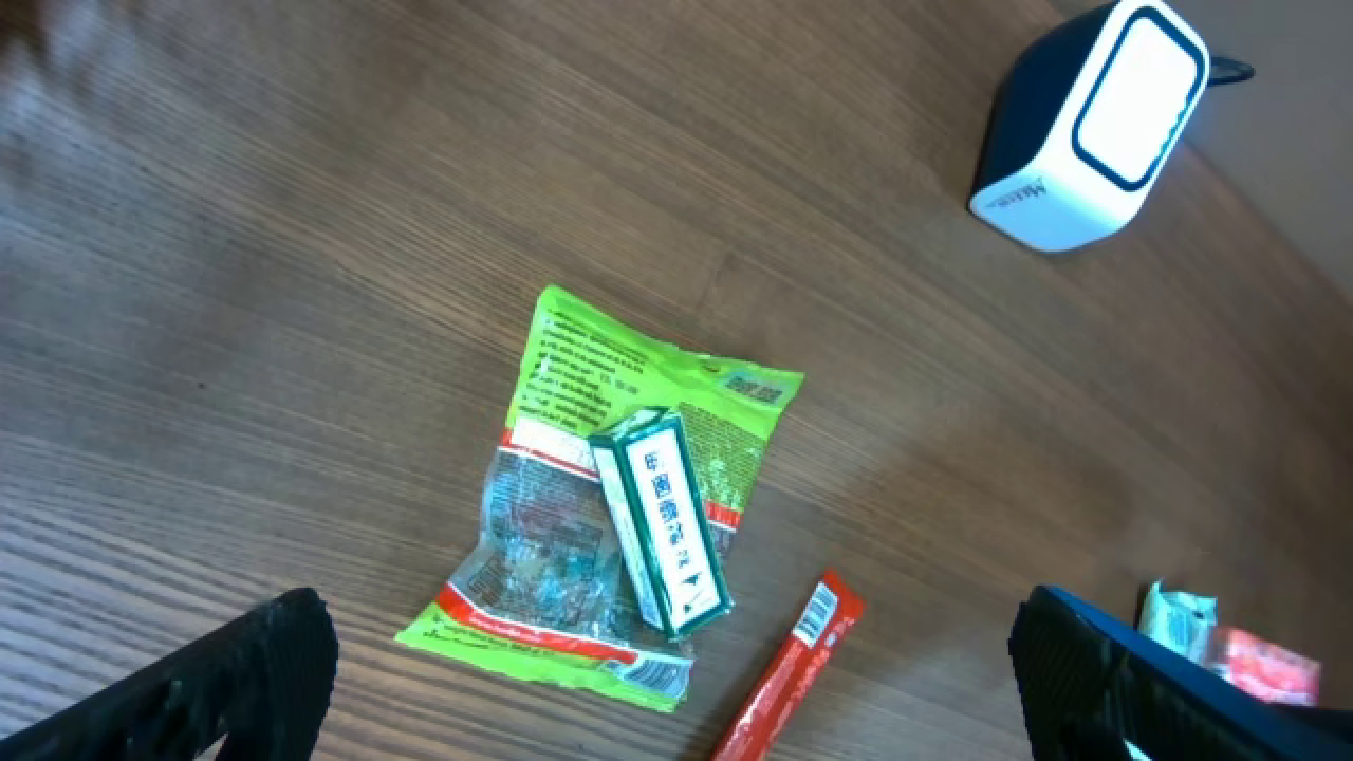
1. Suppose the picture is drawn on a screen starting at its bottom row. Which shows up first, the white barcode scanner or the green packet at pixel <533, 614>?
The green packet.
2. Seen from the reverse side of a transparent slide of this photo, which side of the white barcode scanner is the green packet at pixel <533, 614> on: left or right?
Right.
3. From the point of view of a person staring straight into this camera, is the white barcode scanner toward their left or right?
Left.
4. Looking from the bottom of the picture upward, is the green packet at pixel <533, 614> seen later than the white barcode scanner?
No.
